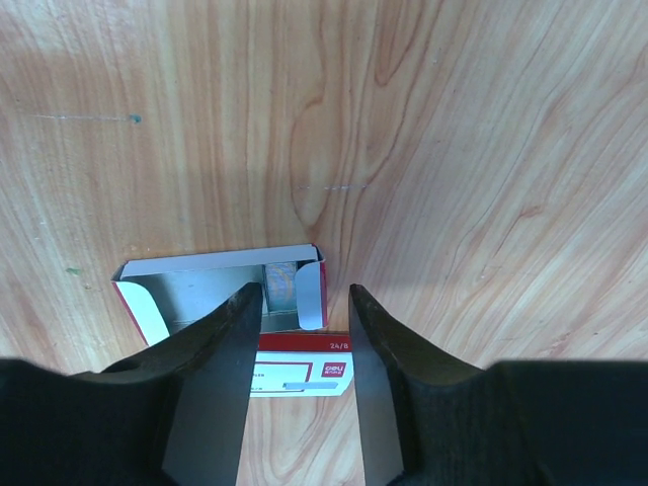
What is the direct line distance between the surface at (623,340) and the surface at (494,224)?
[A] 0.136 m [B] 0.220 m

[A] 0.136 m

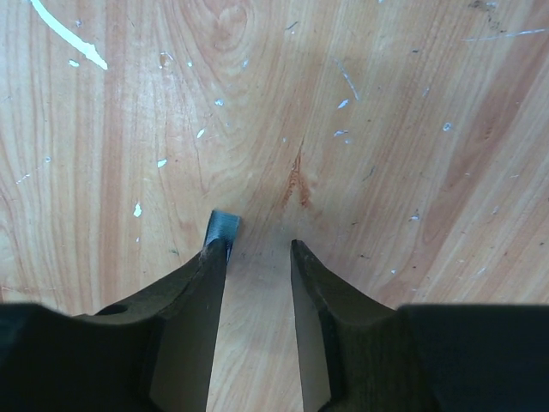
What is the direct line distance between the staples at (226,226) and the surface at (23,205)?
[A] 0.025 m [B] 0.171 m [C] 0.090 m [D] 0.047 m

[C] 0.090 m

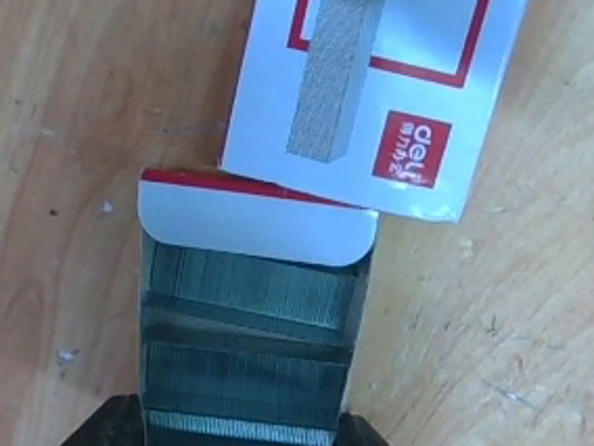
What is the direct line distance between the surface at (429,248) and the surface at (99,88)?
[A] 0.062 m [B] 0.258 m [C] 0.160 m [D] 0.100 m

[A] 0.062 m

